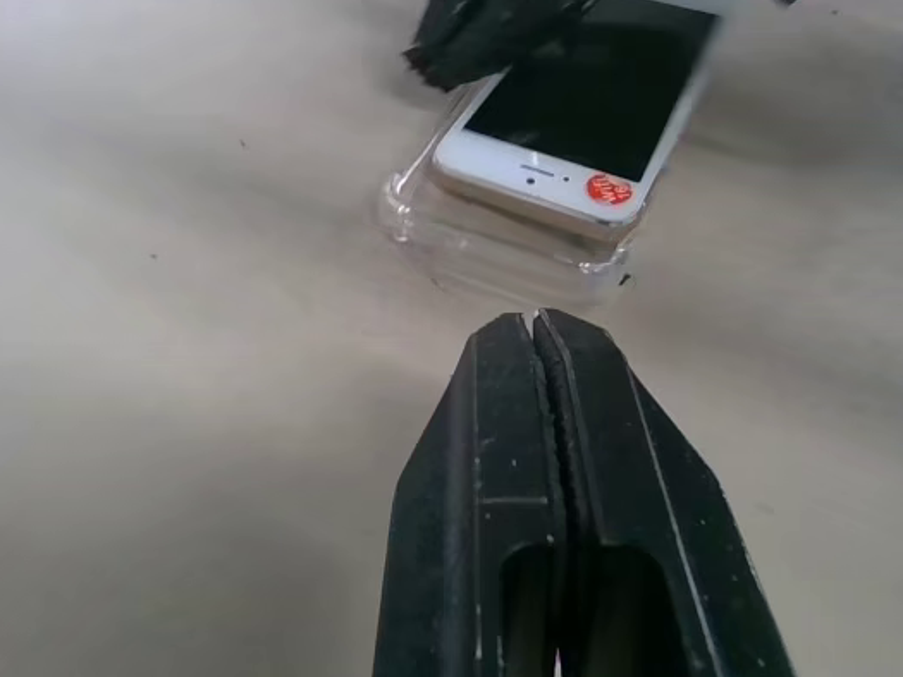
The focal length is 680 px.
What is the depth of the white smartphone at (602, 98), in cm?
18.4
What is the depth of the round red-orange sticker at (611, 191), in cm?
16.6
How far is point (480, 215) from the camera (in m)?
0.163
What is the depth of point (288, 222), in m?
0.157
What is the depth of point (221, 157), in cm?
16.7
